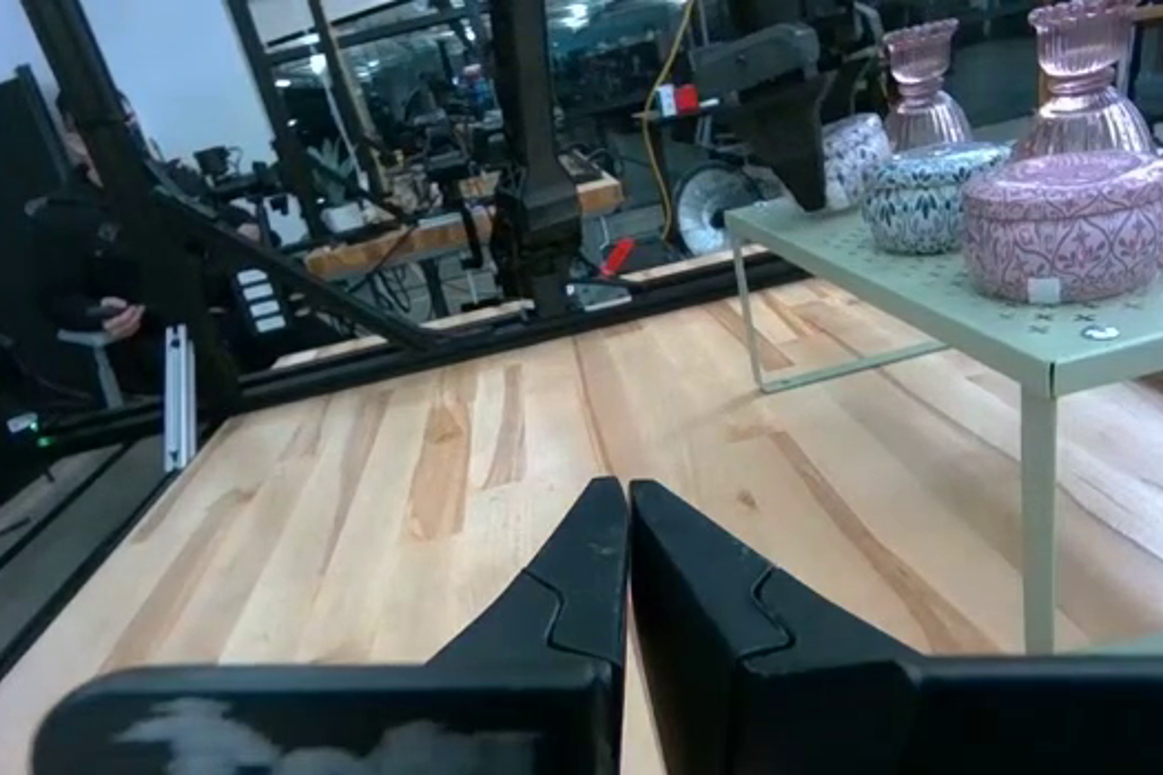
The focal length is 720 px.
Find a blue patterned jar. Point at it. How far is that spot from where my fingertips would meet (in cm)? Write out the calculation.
Where the fingertips would meet: at (641, 521), depth ≈ 10.9 cm
Blue patterned jar: at (911, 209), depth ≈ 31.1 cm
Forward = object depth − fingertip depth = 31.1 − 10.9 = 20.2 cm
Right of the fingertips ≈ 13.7 cm
Down from the fingertips ≈ -10.1 cm
Straight-line distance = √(forward² + right² + down²) = √(20.2² + 13.7² + (-10.1)²) = 26.4 cm
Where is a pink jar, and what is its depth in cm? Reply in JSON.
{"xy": [1068, 213], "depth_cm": 22.5}
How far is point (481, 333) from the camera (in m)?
0.77
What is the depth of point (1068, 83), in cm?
30.1
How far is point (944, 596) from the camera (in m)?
0.32
